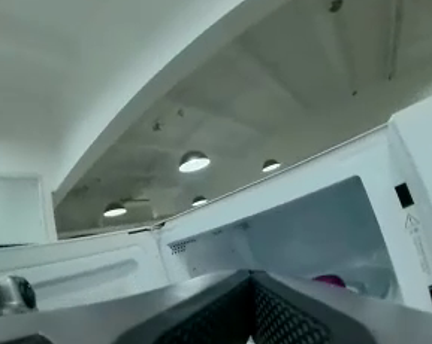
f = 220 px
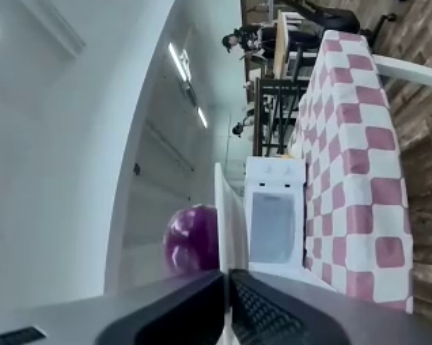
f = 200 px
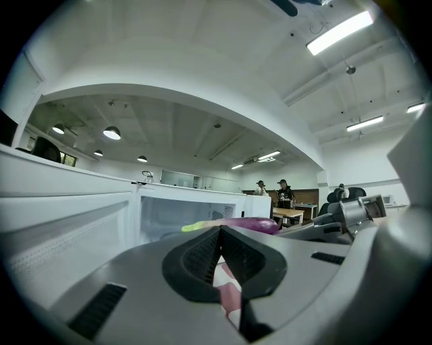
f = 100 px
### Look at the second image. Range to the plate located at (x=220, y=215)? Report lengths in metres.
0.11 metres

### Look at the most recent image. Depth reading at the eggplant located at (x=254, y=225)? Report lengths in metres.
0.16 metres

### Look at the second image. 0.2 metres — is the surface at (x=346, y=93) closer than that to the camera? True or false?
False

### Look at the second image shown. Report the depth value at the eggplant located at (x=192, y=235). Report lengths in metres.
0.11 metres

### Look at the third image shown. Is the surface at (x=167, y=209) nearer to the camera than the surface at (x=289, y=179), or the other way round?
The surface at (x=167, y=209)

